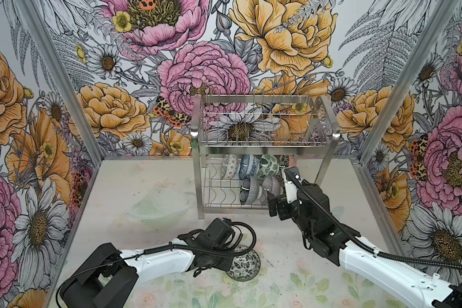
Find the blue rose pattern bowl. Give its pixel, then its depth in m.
(243, 160), 1.144 m
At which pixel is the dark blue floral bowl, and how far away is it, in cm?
(244, 183), 106.1 cm
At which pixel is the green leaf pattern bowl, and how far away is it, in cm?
(270, 165), 104.3 cm
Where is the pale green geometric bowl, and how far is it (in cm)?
(230, 160), 104.0 cm
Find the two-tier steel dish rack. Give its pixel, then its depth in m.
(244, 143), 1.221 m
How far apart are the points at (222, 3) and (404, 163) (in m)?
0.835
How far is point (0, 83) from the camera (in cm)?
70.3
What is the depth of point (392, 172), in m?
1.086
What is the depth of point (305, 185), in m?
0.654
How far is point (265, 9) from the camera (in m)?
0.828
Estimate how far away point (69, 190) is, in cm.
103.5
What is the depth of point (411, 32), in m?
0.880
